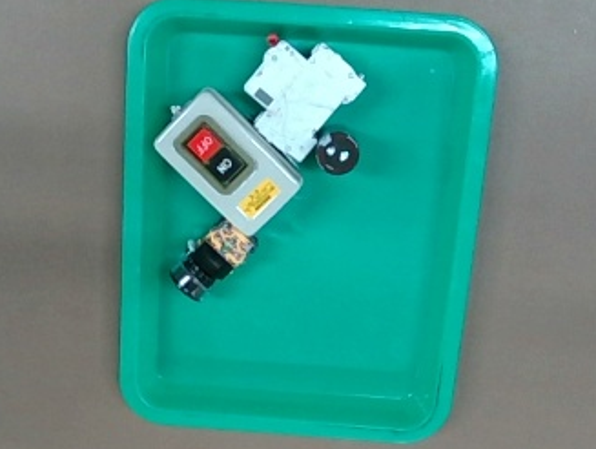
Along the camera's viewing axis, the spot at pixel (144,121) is 19.9 in out.
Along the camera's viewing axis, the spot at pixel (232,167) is 19.4 in out.
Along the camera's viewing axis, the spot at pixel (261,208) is 19.7 in out.
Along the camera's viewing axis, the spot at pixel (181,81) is 20.7 in out.
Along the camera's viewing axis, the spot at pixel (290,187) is 19.7 in out.
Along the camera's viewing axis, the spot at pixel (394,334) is 22.8 in out.
